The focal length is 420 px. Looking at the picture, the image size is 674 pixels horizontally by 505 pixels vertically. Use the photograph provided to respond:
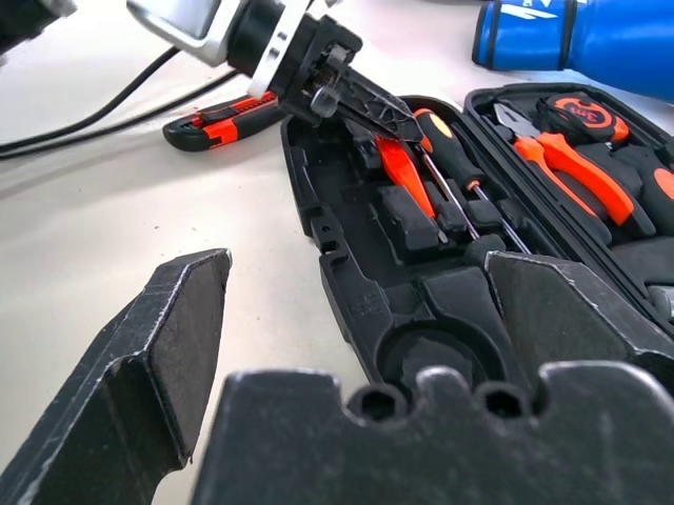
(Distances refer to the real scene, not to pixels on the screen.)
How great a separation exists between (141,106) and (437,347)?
270 millimetres

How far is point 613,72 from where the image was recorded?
347 mm

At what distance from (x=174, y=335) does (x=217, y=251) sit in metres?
0.035

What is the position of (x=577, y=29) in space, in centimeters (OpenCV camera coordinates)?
(20.9, -18.8, 34.8)

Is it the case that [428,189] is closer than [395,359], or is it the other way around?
[395,359]

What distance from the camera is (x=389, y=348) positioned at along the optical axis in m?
0.176

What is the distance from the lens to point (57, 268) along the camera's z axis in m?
0.208

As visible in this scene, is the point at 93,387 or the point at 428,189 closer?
the point at 93,387

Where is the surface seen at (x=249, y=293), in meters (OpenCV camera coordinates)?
(-0.040, 0.020, 0.203)

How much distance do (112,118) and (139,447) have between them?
0.294m

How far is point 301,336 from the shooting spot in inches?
7.40

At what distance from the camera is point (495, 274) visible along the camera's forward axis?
0.100 metres

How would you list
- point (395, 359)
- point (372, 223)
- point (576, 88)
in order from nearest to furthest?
point (395, 359)
point (372, 223)
point (576, 88)

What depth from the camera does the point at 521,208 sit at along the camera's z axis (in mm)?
229

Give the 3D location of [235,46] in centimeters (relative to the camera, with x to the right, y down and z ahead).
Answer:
(-4.9, -10.6, 21.5)

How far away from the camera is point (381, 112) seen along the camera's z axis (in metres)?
0.243

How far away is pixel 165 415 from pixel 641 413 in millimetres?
63

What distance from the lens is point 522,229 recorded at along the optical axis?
0.731ft

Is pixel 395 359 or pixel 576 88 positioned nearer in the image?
pixel 395 359

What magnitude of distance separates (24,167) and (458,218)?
0.869 ft

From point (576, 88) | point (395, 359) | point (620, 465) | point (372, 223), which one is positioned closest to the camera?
point (620, 465)

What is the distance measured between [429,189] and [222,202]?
12.1cm

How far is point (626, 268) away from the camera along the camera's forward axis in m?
0.197
